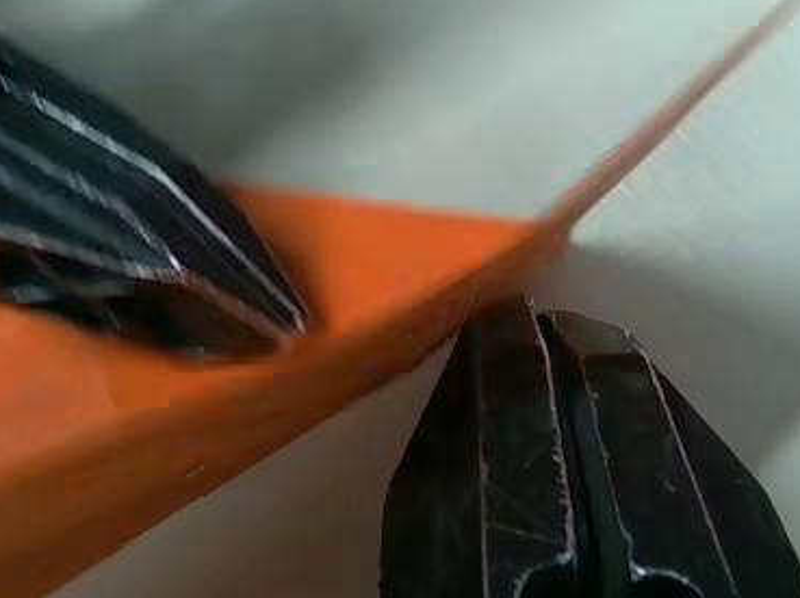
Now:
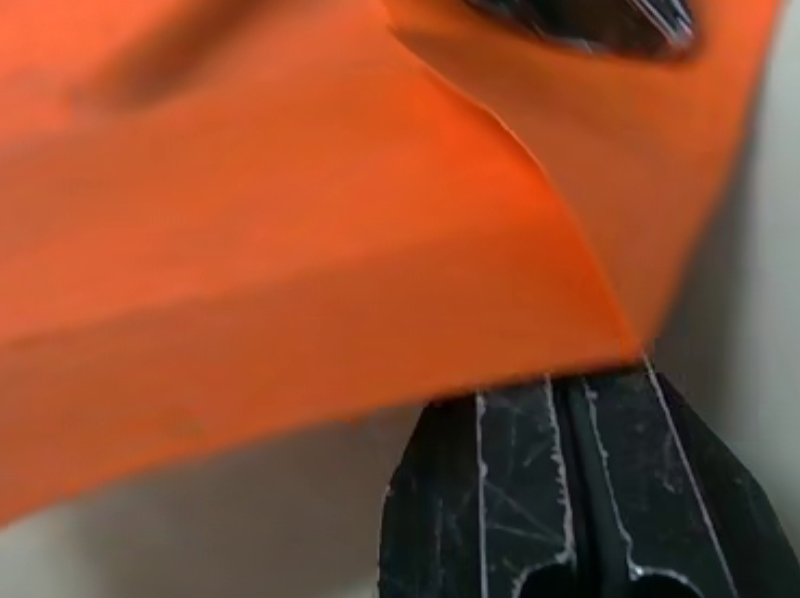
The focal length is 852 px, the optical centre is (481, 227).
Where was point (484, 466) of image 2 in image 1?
on the gripper
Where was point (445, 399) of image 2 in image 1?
on the gripper
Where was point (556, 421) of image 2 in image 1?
on the gripper
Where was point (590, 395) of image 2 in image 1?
on the gripper
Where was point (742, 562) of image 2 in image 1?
on the gripper
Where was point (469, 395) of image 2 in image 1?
on the gripper
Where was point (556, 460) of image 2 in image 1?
on the gripper
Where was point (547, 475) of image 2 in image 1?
on the gripper
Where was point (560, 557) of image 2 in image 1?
on the gripper
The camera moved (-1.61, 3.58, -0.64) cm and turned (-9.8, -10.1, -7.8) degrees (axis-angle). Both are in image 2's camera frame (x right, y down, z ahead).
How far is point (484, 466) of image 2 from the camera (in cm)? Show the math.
In image 1: it moves with the camera, so can't triangulate
Estimated depth ≈ 6.5 cm
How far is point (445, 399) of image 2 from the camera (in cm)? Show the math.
In image 1: it moves with the camera, so can't triangulate
Estimated depth ≈ 7.2 cm
